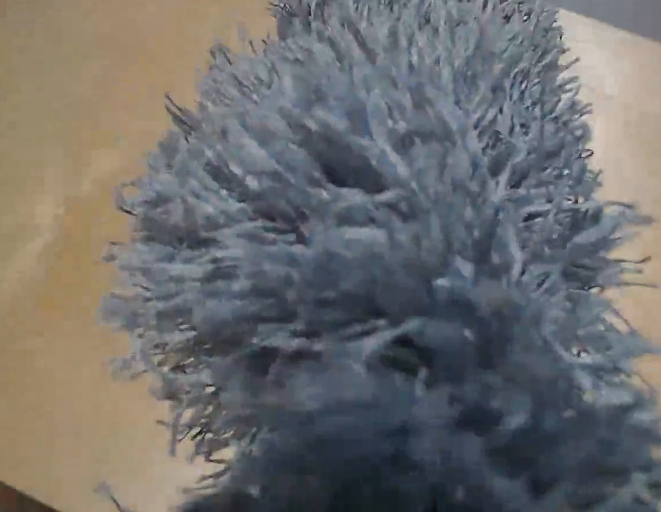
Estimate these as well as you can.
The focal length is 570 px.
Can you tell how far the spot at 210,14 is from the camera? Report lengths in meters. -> 0.526 meters
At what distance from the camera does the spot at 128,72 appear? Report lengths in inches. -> 18.7 inches
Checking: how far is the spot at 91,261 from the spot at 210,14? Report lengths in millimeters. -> 276 millimeters
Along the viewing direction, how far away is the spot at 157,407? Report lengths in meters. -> 0.320 meters
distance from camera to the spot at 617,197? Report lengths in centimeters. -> 42.1 centimeters
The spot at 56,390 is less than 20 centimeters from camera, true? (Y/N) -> N
